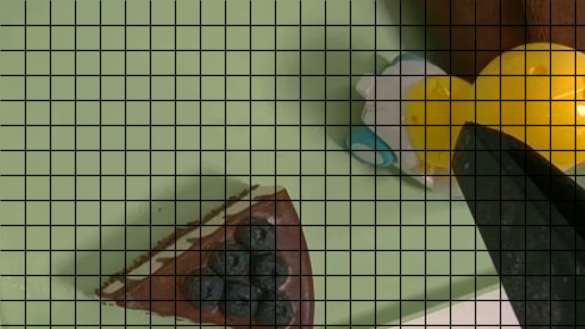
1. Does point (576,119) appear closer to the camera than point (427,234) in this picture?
yep
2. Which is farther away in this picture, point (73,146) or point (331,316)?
point (331,316)
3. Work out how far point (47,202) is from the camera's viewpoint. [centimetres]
31.5 cm
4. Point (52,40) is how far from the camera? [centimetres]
32.4 cm
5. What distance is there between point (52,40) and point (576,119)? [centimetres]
22.3 cm
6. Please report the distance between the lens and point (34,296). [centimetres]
30.9 cm
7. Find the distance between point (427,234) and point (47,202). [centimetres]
20.3 cm
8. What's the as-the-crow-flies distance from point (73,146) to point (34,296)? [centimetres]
7.2 cm
